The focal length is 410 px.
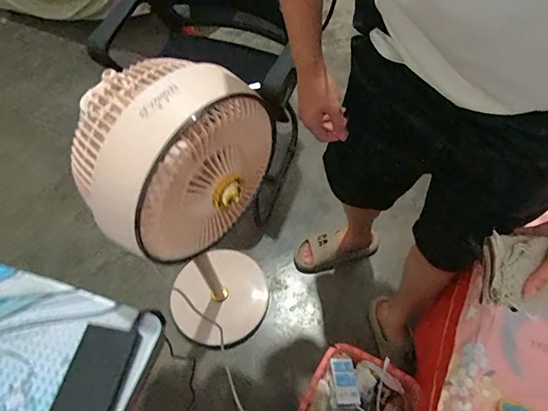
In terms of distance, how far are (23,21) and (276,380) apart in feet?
6.045

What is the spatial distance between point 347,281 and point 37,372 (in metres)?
0.949

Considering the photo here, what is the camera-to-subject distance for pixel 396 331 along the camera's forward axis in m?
1.172

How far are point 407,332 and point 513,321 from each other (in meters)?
0.426

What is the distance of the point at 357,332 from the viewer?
1236 millimetres

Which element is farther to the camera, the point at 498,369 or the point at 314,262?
the point at 314,262

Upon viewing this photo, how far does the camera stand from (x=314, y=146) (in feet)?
4.931

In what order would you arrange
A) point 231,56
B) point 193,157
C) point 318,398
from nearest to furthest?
point 193,157 → point 318,398 → point 231,56

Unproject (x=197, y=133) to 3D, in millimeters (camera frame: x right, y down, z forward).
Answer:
(-84, -80, 458)

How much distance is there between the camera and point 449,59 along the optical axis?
38.1cm

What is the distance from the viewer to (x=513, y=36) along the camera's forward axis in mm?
290

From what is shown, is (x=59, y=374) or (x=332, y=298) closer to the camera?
(x=59, y=374)

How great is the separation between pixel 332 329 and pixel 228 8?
1.346 meters

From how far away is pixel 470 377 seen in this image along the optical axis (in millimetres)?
718

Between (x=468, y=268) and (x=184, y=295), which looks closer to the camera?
(x=468, y=268)

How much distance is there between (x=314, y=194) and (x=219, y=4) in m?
0.878

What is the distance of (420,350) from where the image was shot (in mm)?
994

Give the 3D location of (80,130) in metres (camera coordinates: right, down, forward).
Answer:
(-0.228, -0.089, 0.500)

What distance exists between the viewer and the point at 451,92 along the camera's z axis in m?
0.449

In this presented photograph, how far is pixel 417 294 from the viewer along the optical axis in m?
0.996

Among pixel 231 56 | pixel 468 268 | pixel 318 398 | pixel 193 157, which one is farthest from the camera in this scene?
pixel 231 56

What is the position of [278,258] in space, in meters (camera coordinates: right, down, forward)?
(0.017, 0.179, 1.378)

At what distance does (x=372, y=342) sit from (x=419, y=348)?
222 mm
